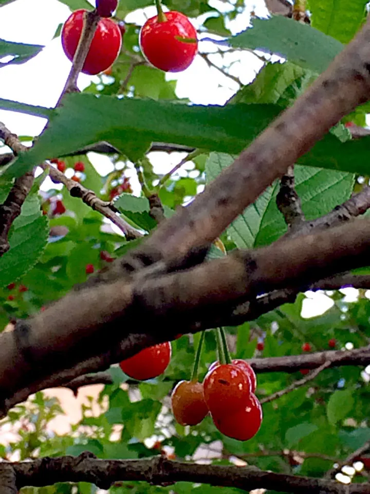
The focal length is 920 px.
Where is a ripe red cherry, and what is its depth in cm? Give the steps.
Location: (98, 45)
Edges: (64, 23), (115, 58)
Size in pixels = sqrt((115 - 64)**2 + (58 - 23)**2) = 62 px
Actual size ~ 2.3 cm
Depth = focal length * actual size / size in pixels = 920 * 2.3 / 62 = 34.1 cm
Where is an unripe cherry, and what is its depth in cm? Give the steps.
Location: (188, 403)
Edges: (186, 381), (190, 425)
Size in pixels = sqrt((190 - 186)**2 + (425 - 381)**2) = 44 px
Actual size ~ 1.6 cm
Depth = focal length * actual size / size in pixels = 920 * 1.6 / 44 = 33.5 cm
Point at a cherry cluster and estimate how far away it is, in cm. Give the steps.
Location: (221, 400)
Edges: (171, 397), (259, 404)
Size in pixels = sqrt((259 - 171)**2 + (404 - 397)**2) = 88 px
Actual size ~ 3.1 cm
Depth = focal length * actual size / size in pixels = 920 * 3.1 / 88 = 32.4 cm
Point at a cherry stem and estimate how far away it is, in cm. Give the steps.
Location: (198, 358)
Edges: (193, 382), (203, 331)
Size in pixels = sqrt((203 - 193)**2 + (382 - 331)**2) = 52 px
Actual size ~ 2.0 cm
Depth = focal length * actual size / size in pixels = 920 * 2.0 / 52 = 35.4 cm
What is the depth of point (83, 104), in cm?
18.4
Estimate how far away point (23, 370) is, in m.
0.170
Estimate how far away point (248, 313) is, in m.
0.183
